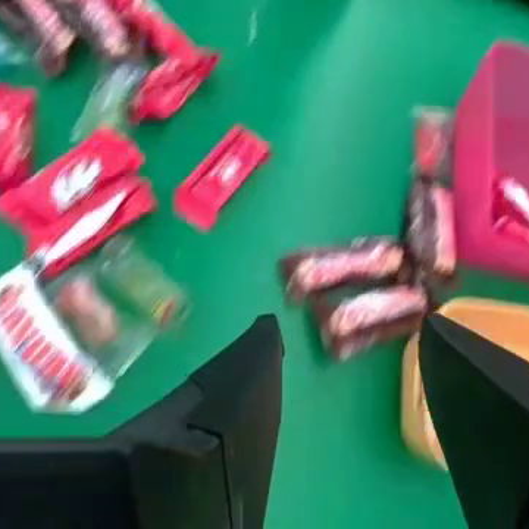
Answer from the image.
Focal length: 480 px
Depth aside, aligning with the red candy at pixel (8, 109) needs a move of 21 cm to the left and 4 cm up.
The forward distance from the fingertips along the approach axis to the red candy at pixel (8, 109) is 24 cm.
